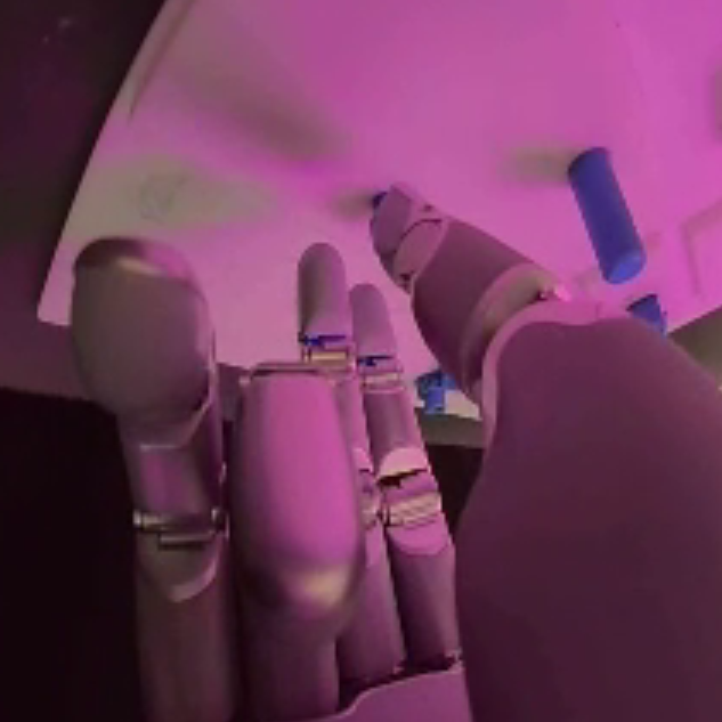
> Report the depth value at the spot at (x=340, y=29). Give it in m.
Around 0.114 m.
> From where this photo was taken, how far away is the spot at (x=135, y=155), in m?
Close to 0.140 m.
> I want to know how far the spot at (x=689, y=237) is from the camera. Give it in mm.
I'd estimate 208 mm.
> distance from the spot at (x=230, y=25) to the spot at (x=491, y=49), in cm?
It comes to 7.3 cm.
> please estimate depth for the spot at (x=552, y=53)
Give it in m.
Close to 0.122 m.
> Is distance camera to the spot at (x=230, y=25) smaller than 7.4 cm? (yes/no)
No
